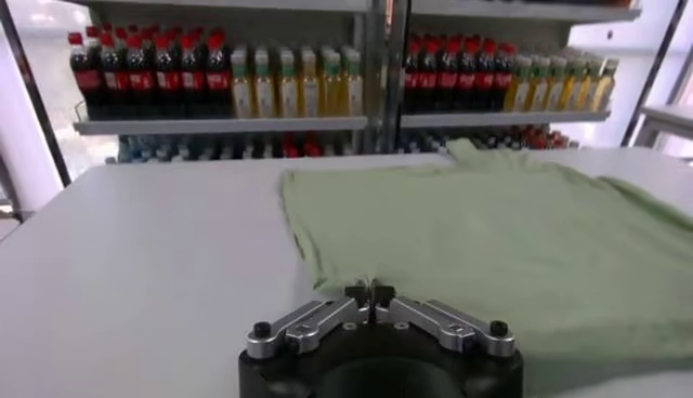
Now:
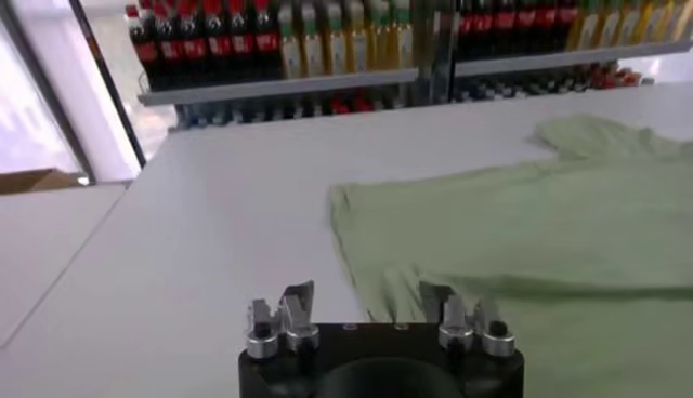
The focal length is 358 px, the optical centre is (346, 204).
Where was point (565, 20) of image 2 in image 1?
[501, 84]
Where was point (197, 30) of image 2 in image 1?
[145, 64]
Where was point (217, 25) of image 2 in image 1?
[166, 60]
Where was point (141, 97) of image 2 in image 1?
[77, 125]
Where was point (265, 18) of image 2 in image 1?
[217, 58]
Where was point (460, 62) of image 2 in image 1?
[406, 114]
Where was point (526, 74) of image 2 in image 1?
[469, 129]
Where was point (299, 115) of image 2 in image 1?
[248, 154]
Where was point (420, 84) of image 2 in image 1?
[371, 133]
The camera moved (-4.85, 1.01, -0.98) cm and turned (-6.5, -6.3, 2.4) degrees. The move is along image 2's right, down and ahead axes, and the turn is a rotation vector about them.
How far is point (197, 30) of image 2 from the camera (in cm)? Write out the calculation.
Match in image 1: (145, 64)
Lens distortion: small
Corrected for the turn = (145, 64) rotated by (6.5, 6.3, -2.4) degrees = (179, 32)
Shift in x = 179 - 197 = -18 px
Pixels from centre = 179 - 346 = -167 px
Depth = (focal length * move right - pixels from centre * move ahead) / shift = (358 * (-4.85) - (-167) * (-0.98)) / (-18) = (-1736.3 - 163.66) / (-18) = -1899.96 / (-18) = 105.6 cm
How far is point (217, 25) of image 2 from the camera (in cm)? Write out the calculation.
Match in image 1: (166, 60)
Lens distortion: small
Corrected for the turn = (166, 60) rotated by (6.5, 6.3, -2.4) degrees = (199, 26)
Shift in x = 199 - 217 = -18 px
Pixels from centre = 199 - 346 = -147 px
Depth = (focal length * move right - pixels from centre * move ahead) / shift = (358 * (-4.85) - (-147) * (-0.98)) / (-18) = (-1736.3 - 144.06) / (-18) = -1880.36 / (-18) = 104.5 cm
